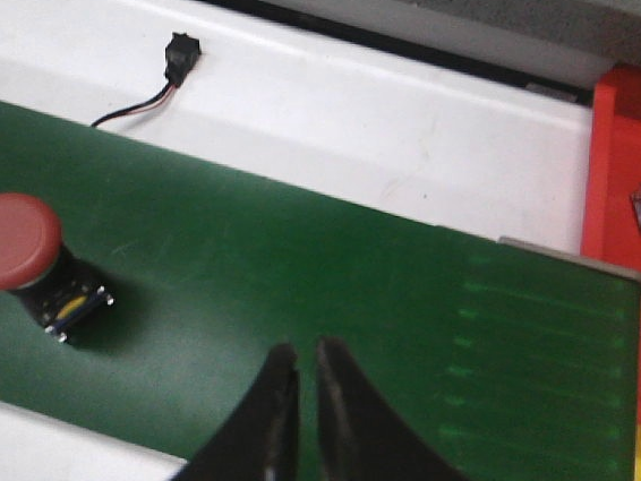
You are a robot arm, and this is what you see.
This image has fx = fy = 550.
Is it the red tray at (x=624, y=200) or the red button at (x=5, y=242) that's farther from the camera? the red tray
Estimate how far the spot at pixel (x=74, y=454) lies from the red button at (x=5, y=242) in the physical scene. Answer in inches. about 5.8 in
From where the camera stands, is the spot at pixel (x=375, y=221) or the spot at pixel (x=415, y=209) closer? the spot at pixel (x=375, y=221)
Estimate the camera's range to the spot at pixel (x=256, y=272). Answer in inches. about 11.0 in
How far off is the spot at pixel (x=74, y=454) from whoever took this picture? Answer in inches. about 11.7 in
